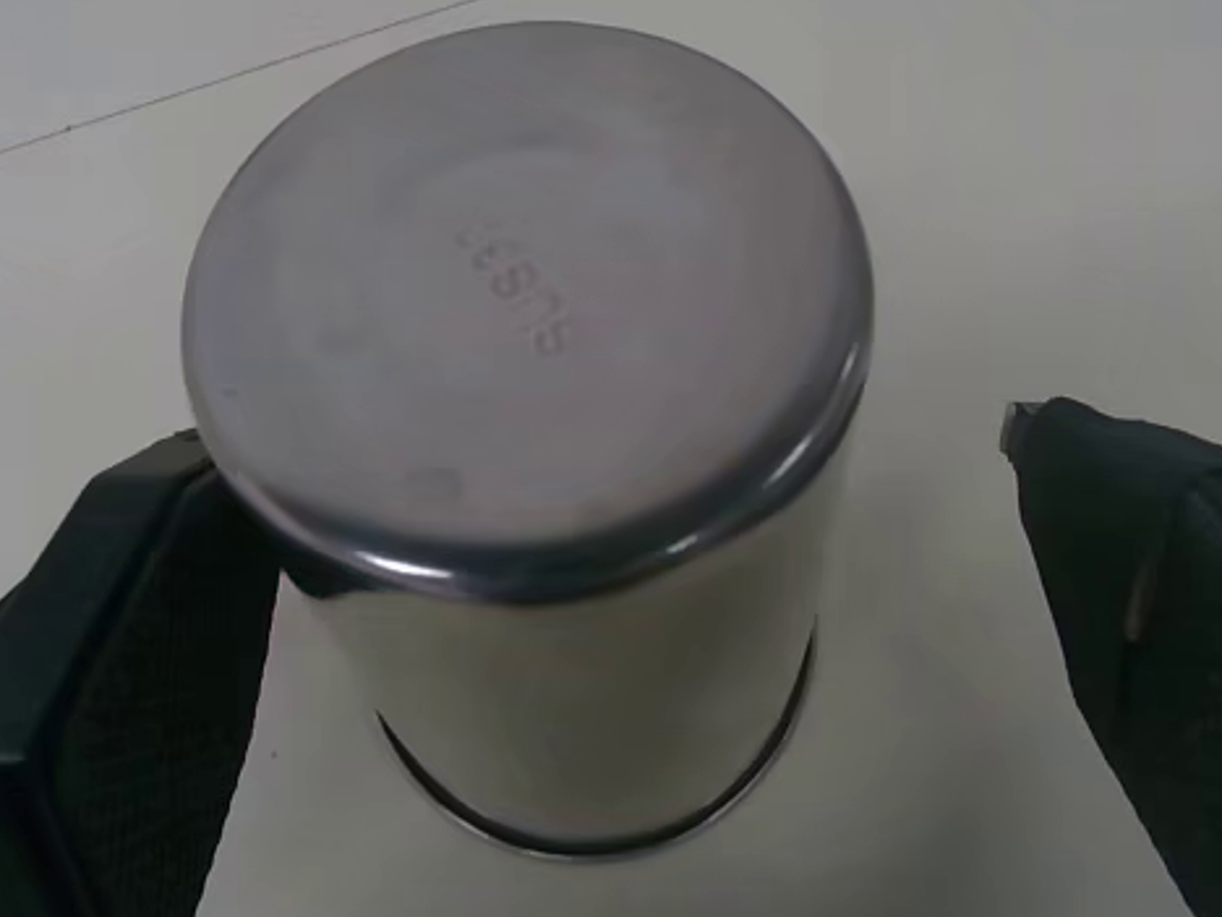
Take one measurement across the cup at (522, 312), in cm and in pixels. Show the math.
Real size ≈ 6.7 cm
Edges: (367, 65), (788, 736)
Apparent size = √((788 − 367)² + (736 − 65)²) = 792 px
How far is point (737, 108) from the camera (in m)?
0.075
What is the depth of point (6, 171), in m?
0.182
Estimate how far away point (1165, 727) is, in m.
0.072
